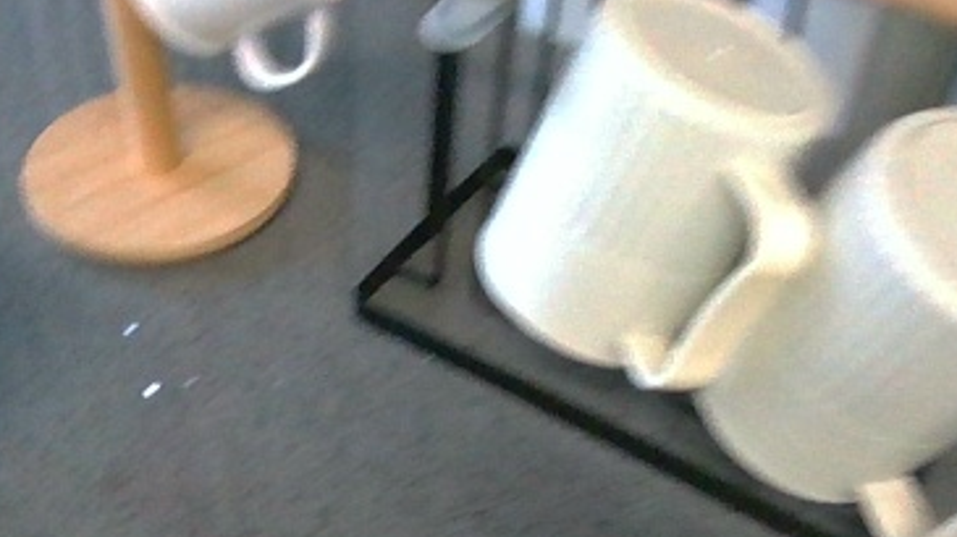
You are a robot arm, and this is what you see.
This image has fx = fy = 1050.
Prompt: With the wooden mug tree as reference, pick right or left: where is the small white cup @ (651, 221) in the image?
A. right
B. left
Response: A

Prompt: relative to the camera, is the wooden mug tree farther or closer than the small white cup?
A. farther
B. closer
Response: A

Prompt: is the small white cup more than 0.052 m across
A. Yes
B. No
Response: A

